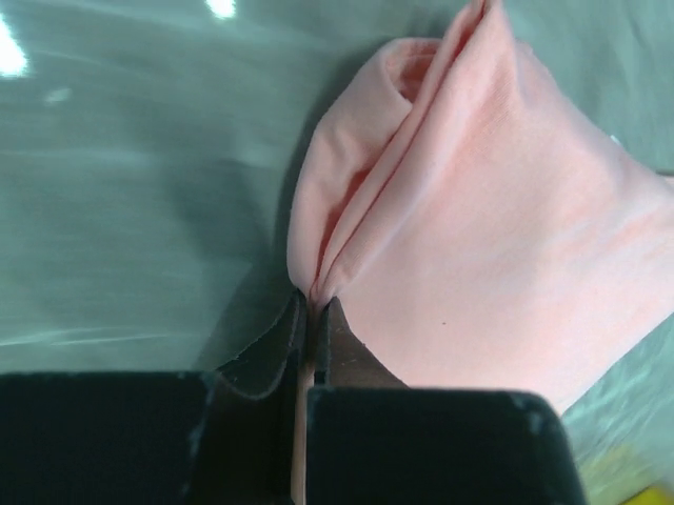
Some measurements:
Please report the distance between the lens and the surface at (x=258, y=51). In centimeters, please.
11.7 cm
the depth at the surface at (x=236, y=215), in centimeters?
14.1 cm
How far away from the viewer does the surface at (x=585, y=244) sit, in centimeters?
18.9 cm
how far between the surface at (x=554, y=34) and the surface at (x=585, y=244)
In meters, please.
0.093 m
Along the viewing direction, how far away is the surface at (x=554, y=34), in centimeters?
14.9 cm
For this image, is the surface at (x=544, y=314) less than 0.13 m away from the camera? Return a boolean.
false
